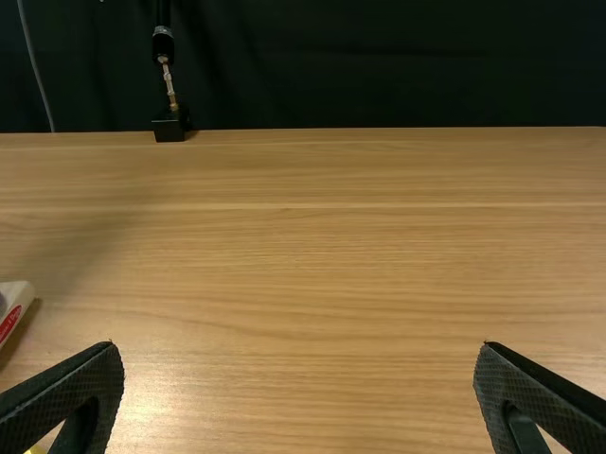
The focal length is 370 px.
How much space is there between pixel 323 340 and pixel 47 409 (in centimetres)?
21.8

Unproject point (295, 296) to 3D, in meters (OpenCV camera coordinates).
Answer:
(-0.001, 0.057, 0.307)

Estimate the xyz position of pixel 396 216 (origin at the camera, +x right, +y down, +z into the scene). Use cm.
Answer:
(10.7, -1.4, 39.6)

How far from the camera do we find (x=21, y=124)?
0.763 m

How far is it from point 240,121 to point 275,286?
1.578 feet

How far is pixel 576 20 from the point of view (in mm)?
565

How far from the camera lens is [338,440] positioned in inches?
8.41

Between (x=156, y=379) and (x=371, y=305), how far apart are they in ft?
0.550

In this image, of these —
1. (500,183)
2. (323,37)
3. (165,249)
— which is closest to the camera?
(165,249)

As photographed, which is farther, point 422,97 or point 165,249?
point 422,97

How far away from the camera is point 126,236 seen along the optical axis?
1.248 ft

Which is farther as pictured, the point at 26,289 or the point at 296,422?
the point at 26,289

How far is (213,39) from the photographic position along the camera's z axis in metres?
0.637

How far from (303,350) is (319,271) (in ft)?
0.273

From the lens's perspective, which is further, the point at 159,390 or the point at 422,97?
the point at 422,97

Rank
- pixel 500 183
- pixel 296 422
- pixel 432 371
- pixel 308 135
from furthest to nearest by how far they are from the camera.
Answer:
1. pixel 308 135
2. pixel 500 183
3. pixel 432 371
4. pixel 296 422

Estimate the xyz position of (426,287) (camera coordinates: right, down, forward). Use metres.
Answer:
(0.110, 0.050, 0.310)

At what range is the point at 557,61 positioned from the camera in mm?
597

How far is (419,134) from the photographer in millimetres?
569

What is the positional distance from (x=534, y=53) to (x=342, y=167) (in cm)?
40.3

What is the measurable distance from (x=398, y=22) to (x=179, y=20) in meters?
0.369

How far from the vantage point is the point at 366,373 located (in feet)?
0.813

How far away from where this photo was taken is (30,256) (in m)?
0.360
